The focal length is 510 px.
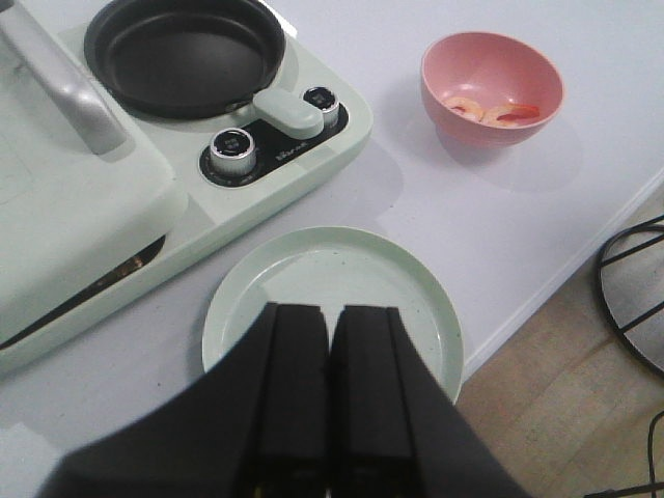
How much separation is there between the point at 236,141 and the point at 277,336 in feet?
0.97

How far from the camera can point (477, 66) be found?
52.6 cm

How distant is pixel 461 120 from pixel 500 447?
92.1 cm

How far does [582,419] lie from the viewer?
1.17 m

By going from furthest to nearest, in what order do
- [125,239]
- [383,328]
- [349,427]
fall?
1. [125,239]
2. [383,328]
3. [349,427]

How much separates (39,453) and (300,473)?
329 mm

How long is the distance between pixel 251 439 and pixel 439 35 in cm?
60.4

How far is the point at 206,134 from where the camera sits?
0.41 m

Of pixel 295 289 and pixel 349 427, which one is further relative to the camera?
pixel 295 289

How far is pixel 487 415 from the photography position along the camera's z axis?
1157mm

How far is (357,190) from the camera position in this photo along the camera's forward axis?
0.46 meters

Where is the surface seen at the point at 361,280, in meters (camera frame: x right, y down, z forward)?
(0.023, 0.044, 0.406)

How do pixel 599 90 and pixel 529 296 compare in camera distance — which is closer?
pixel 529 296

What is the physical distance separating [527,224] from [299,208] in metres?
0.21

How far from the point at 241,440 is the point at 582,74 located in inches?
24.66

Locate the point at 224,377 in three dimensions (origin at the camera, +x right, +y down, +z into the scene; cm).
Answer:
(-1.8, 2.5, 8.4)

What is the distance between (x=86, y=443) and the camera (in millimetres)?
322

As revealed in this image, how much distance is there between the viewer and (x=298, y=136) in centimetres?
36.2

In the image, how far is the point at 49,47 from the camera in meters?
0.31

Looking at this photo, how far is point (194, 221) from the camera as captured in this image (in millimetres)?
359

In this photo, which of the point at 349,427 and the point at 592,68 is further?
the point at 592,68

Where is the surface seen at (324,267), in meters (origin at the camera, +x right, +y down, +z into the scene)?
(-0.007, 0.033, 0.409)

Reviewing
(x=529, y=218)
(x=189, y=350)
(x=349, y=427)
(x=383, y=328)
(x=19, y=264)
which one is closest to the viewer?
(x=349, y=427)
